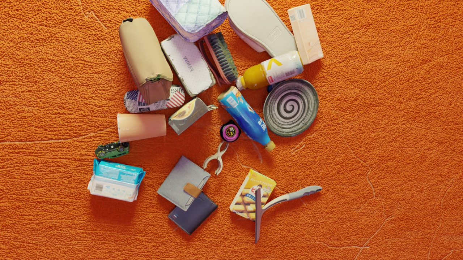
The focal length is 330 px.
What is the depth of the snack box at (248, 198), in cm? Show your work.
Edges: (264, 175), (241, 216)
True size ≈ 14.3 cm
Size in the image = sqrt((264 - 241)^2 + (216 - 175)^2) = 47 px
Distance = focal length * true size / size in the image = 330 * 14.3 / 47 = 100.4 cm
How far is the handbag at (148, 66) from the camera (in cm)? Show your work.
Edges: (127, 18), (163, 99)
True size ≈ 22.0 cm
Size in the image = sqrt((163 - 127)^2 + (99 - 18)^2) = 89 px
Distance = focal length * true size / size in the image = 330 * 22.0 / 89 = 81.6 cm
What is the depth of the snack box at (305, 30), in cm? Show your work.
Edges: (297, 6), (313, 62)
True size ≈ 16.3 cm
Size in the image = sqrt((313 - 297)^2 + (62 - 6)^2) = 58 px
Distance = focal length * true size / size in the image = 330 * 16.3 / 58 = 92.7 cm
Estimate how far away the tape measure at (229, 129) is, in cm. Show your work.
Edges: (223, 124), (236, 140)
True size ≈ 5.9 cm
Size in the image = sqrt((236 - 223)^2 + (140 - 124)^2) = 21 px
Distance = focal length * true size / size in the image = 330 * 5.9 / 21 = 92.7 cm
